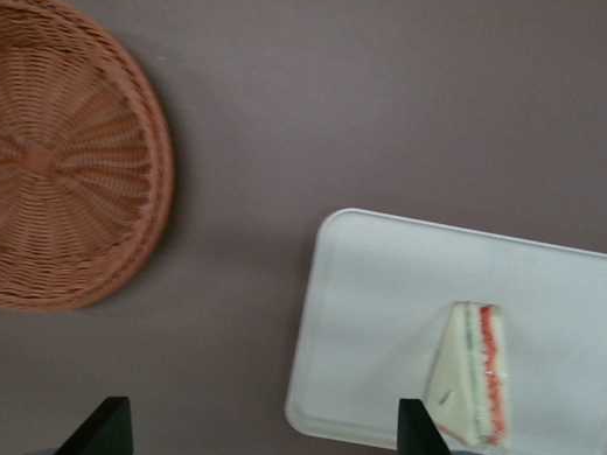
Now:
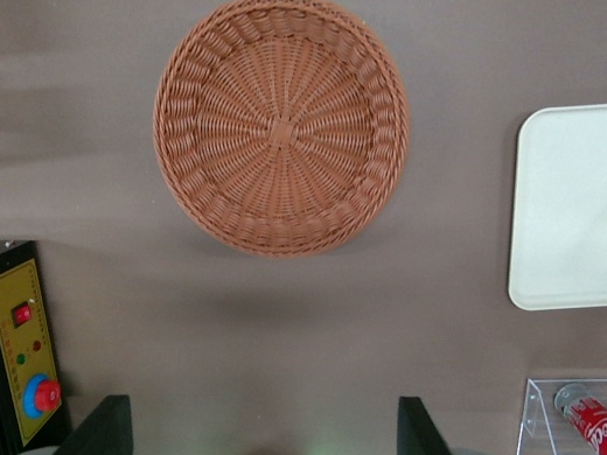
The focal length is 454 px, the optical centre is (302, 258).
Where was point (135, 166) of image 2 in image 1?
out of view
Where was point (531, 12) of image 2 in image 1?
[353, 95]
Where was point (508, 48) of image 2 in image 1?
[322, 129]
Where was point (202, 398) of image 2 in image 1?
out of view
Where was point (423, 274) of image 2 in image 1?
[192, 363]
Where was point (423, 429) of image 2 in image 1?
on the gripper
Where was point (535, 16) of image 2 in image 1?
[356, 101]
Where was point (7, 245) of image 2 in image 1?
out of view
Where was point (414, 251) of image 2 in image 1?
[186, 334]
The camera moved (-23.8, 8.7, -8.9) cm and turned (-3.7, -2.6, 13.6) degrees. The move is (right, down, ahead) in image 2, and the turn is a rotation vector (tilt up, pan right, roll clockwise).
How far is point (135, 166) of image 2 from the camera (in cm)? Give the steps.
Match in image 1: out of view, so can't triangulate
Depth ≈ 58.5 cm
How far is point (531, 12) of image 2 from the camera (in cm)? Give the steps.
Match in image 1: (353, 95)
Lens distortion: small
With the camera's turn undone = (353, 95) rotated by (3.7, 2.6, -13.6) degrees = (331, 50)
Disparity in x = 331 − 531 = -200 px
Pixels from centre = 331 − 302 = 29 px
Depth = (focal length × move right − pixels from centre × move ahead) / disparity = (454 × (-23.8) − 29 × (-8.9)) / (-200) = (-10805.2 − (-258.1)) / (-200) = -10547.1 / (-200) = 52.7 cm
